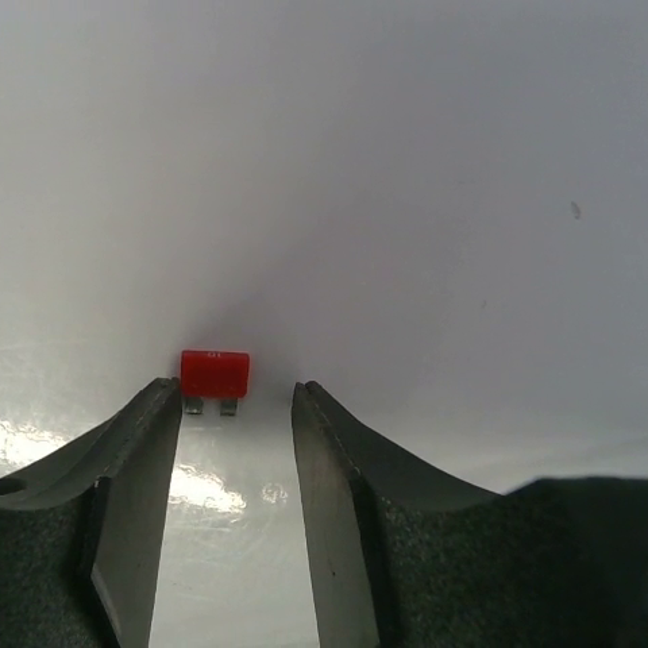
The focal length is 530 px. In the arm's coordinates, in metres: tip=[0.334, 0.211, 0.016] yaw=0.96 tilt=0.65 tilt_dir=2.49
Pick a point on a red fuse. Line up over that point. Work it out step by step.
Red fuse: pixel (212, 374)
Where the gripper would land: (225, 391)
Offset right in the image ≈ -0.003 m
Offset up in the image ≈ 0.005 m
Image right, in the arm's axes = (cos(yaw), sin(yaw)) = (cos(0.96), sin(0.96)) = (0.574, 0.819)
Image up, in the arm's axes = (-sin(yaw), cos(yaw)) = (-0.819, 0.574)
Move = offset right × image right + offset up × image up = -0.003 × (0.574, 0.819) + 0.005 × (-0.819, 0.574) = (-0.006, 0.000) m
Target = tip + move = (0.334, 0.211) + (-0.006, 0.000) = (0.328, 0.211) m
Length of the move = √((-0.006)² + 0.000²) = 0.006 m
Lined up to begin with (within 0.02 m)? 0.006 < 0.02, so yes
